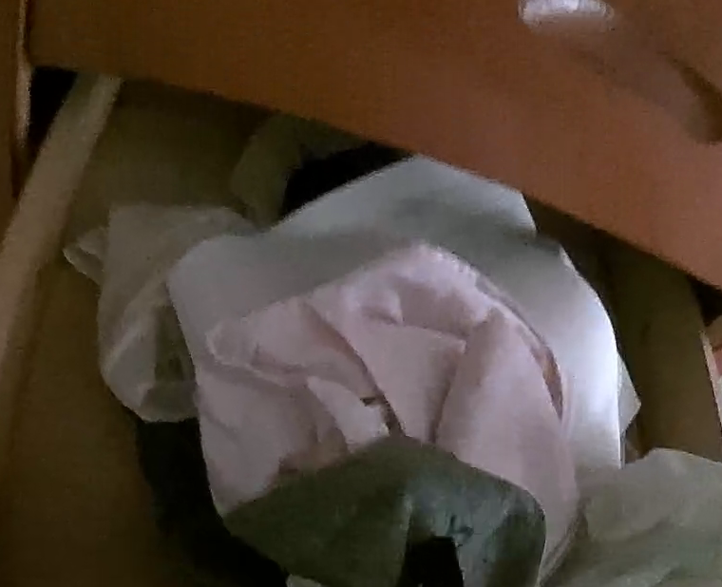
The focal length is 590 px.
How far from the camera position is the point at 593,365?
0.238 m

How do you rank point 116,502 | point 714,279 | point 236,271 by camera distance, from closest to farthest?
point 116,502
point 236,271
point 714,279

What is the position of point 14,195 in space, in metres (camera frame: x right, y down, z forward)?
(-0.132, -0.044, 0.195)

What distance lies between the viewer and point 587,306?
0.250 meters

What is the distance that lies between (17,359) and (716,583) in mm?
260

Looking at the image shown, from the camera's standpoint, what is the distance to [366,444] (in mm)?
155

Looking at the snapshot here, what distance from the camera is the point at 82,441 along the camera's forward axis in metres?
0.191

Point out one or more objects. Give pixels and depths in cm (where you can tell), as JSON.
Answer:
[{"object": "wooden handle", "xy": [657, 67], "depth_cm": 16.5}, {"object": "open wooden drawer", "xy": [11, 343], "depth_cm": 15.9}, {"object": "bunched grey-green cloth", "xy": [363, 514]}, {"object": "pink garment", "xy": [391, 362], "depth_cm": 17.3}]

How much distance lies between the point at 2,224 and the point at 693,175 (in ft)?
0.909

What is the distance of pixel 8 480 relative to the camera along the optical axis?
0.169 meters

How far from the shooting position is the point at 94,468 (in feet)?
0.617

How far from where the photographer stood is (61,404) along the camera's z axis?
0.195m

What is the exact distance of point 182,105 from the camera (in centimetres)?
29.7

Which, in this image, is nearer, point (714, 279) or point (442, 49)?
point (442, 49)

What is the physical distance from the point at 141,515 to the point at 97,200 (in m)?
0.141

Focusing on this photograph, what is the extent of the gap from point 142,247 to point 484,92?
0.141 metres

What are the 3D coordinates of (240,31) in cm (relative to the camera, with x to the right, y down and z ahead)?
(-3.6, -7.9, 16.0)

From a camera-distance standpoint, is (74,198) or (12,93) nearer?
(12,93)
